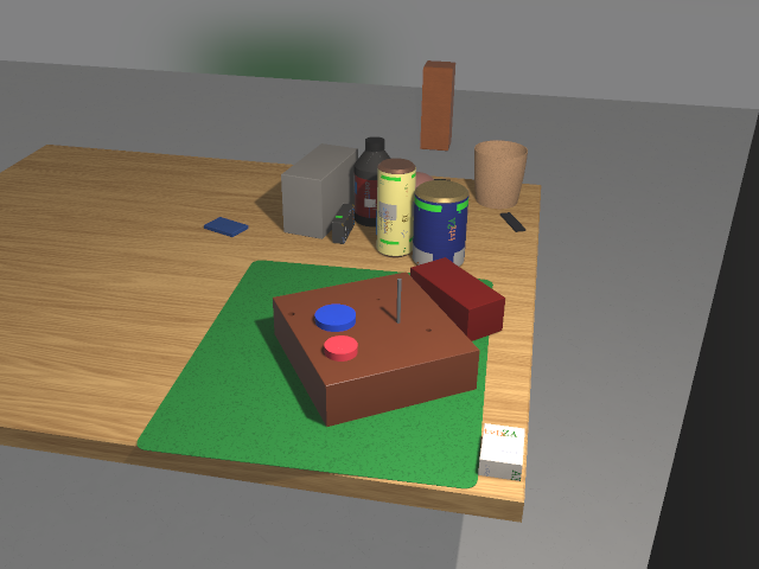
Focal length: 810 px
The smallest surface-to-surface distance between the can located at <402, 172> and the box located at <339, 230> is 0.05 meters.
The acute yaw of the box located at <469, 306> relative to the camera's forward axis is 32°.
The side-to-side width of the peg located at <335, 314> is 0.05 meters.
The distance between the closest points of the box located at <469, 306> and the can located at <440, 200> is 0.05 meters.
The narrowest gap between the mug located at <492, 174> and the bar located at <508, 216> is 0.02 meters.
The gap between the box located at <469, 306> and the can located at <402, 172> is 0.10 meters.
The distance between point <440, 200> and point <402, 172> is 0.07 meters.
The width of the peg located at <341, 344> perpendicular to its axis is 0.04 meters.
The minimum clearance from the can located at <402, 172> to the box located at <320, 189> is 0.09 meters.
